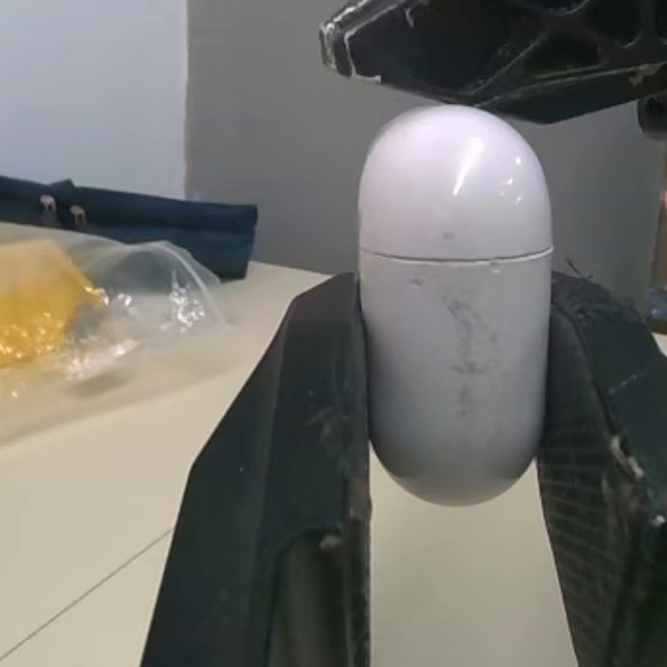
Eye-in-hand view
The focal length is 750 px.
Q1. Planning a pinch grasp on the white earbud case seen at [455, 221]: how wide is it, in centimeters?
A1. 1.9cm.

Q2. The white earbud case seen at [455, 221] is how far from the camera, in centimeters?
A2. 7.4cm.

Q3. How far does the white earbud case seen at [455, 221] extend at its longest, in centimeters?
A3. 4.2cm.

